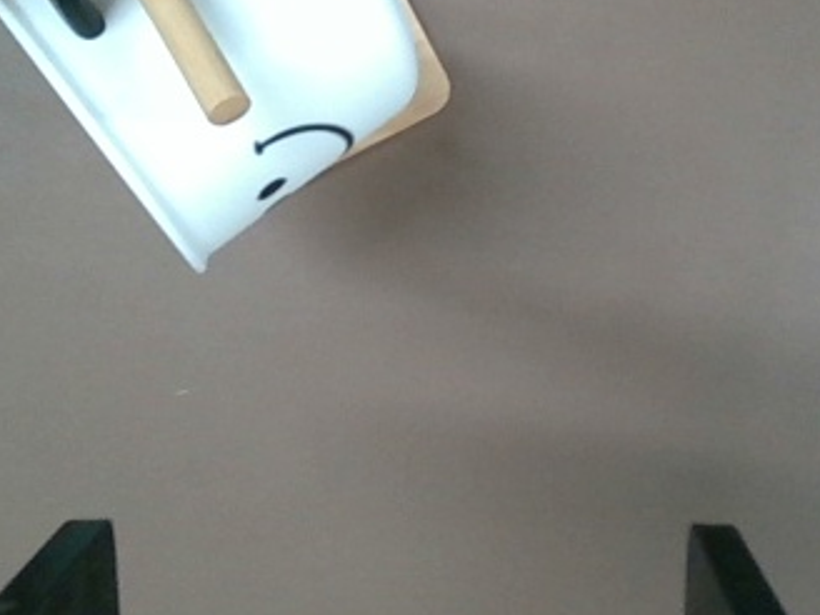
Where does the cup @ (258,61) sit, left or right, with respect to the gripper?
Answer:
left
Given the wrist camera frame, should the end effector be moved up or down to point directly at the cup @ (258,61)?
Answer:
up
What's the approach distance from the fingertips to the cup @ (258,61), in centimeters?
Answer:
9.3
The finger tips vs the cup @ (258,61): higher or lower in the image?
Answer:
lower
